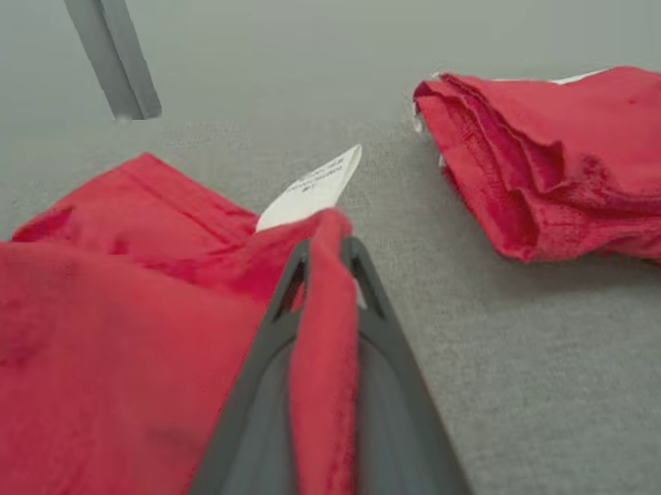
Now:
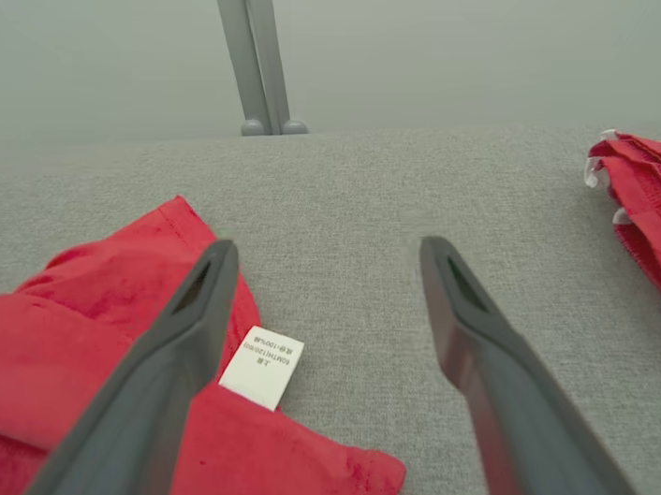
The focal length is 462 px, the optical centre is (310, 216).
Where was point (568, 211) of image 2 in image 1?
[402, 162]
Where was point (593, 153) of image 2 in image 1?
[415, 97]
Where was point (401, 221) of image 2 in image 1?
[227, 192]
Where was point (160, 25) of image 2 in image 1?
[0, 21]
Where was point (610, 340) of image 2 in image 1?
[430, 285]
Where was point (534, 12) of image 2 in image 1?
out of view
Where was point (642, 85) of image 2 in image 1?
[503, 46]
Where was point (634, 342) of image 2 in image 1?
[454, 283]
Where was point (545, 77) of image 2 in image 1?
[411, 46]
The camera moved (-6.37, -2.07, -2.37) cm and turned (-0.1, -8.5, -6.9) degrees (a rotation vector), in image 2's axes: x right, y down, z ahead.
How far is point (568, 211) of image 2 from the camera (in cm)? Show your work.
In image 1: (402, 162)
Lens distortion: small
Without the rotation = (402, 162) rotated by (0.1, 8.5, 6.9) degrees = (482, 175)
Parallax in x = 482 − 568 = -86 px
Pixels from centre = 482 − 310 = 172 px
Depth = (focal length × move right − pixels from centre × move ahead) ÷ parallax = (462 × (-6.37) − 172 × (-2.37)) ÷ (-86) = (-2942.94 − (-407.64)) ÷ (-86) = -2535.3 ÷ (-86) = 29.5 cm
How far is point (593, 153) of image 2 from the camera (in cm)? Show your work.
In image 1: (415, 97)
Lens distortion: small
Without the rotation = (415, 97) rotated by (0.1, 8.5, 6.9) degrees = (505, 109)
Parallax in x = 505 − 593 = -88 px
Pixels from centre = 505 − 310 = 195 px
Depth = (focal length × move right − pixels from centre × move ahead) ÷ parallax = (462 × (-6.37) − 195 × (-2.37)) ÷ (-88) = (-2942.94 − (-462.15)) ÷ (-88) = -2480.79 ÷ (-88) = 28.2 cm
